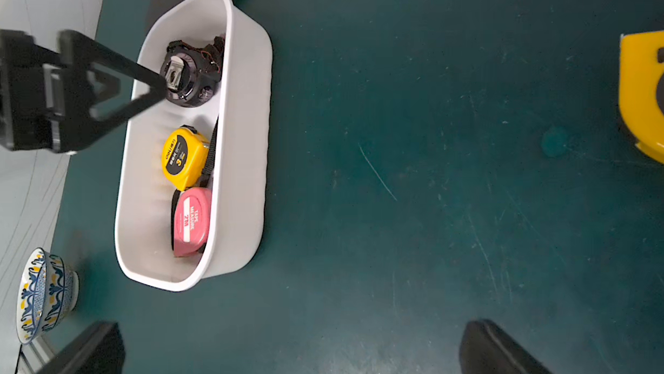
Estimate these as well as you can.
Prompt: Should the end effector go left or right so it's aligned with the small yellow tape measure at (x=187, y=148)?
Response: left

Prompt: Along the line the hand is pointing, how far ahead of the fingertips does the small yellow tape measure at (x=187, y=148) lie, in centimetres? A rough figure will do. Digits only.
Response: 27

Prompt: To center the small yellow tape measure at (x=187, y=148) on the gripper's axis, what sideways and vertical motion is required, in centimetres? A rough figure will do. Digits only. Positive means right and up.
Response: (-10, -9)

